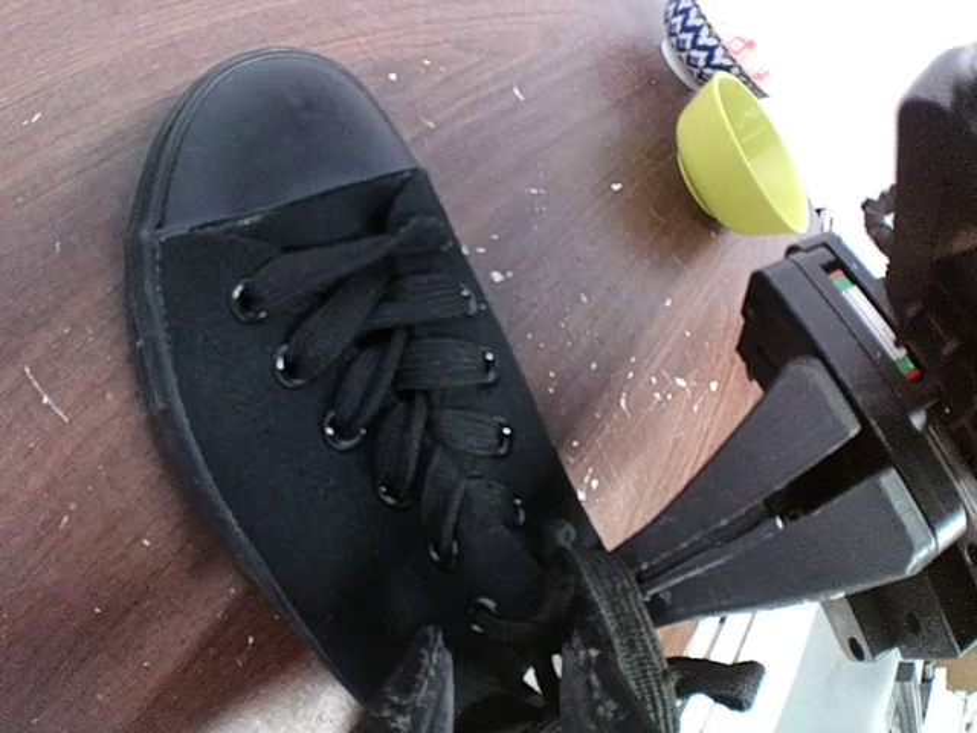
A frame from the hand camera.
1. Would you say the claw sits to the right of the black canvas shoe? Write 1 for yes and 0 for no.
1
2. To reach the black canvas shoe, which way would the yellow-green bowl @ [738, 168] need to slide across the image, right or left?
Left
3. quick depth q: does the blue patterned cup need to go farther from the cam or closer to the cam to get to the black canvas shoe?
Closer
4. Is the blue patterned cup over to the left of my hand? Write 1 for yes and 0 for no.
0
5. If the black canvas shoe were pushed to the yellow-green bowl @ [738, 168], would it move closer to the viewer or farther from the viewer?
Farther
